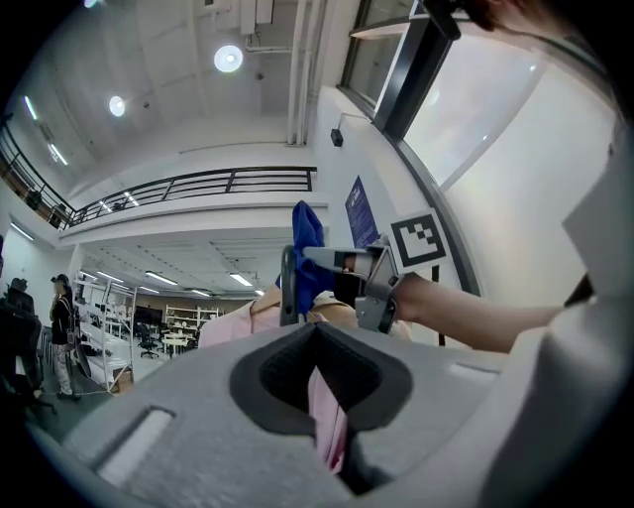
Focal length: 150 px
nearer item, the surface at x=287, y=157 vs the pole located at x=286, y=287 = pole located at x=286, y=287
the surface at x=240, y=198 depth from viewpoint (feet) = 5.4
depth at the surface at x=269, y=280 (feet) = 13.7
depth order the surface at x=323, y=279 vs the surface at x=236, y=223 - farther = surface at x=236, y=223
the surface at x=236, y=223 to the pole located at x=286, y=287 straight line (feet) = 5.6
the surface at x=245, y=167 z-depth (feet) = 7.2
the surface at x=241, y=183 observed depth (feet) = 6.9
